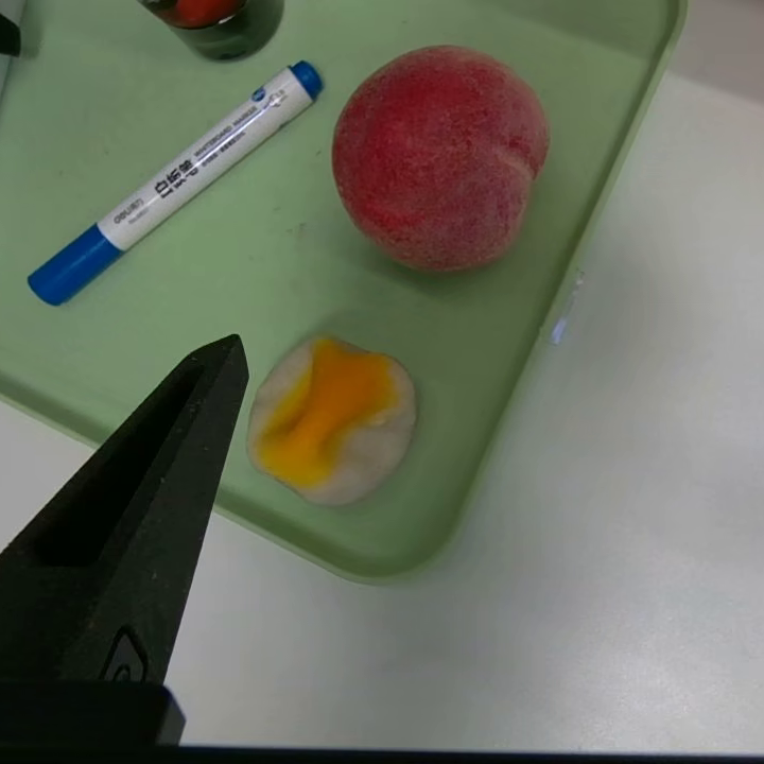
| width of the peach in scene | 64mm |
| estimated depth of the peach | 199mm |
